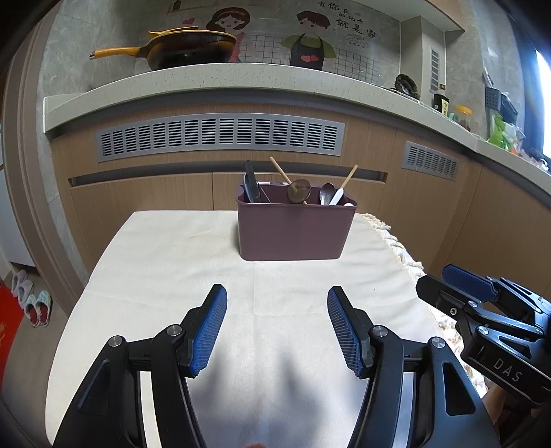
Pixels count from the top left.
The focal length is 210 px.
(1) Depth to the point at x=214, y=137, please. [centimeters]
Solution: 39.5
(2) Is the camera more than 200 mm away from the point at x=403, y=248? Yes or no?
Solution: yes
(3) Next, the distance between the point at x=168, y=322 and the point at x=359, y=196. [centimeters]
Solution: 50.3
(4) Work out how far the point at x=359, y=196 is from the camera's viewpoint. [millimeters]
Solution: 517
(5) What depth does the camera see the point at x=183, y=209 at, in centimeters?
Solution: 47.0
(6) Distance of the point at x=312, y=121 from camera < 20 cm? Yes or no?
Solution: no
